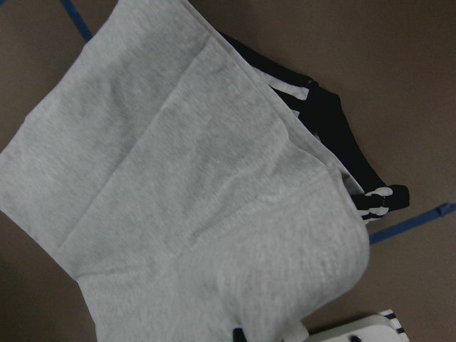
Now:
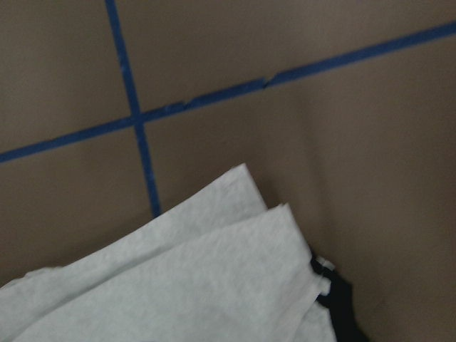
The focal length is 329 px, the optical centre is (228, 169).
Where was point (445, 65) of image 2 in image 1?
out of view
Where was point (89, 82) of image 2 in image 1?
out of view
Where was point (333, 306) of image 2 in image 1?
[267, 62]
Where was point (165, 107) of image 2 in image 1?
out of view
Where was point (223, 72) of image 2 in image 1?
out of view
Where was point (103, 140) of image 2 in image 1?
out of view
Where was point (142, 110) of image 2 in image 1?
out of view
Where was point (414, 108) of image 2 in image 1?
out of view
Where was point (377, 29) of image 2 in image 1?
out of view
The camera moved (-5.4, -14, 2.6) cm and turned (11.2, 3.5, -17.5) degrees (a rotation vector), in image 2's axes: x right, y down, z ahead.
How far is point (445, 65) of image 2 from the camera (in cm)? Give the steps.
Match in image 1: out of view, so can't triangulate
Depth by eye ≈ 26.6 cm
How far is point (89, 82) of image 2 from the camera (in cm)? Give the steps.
Match in image 1: out of view, so can't triangulate
Depth by eye ≈ 32.1 cm
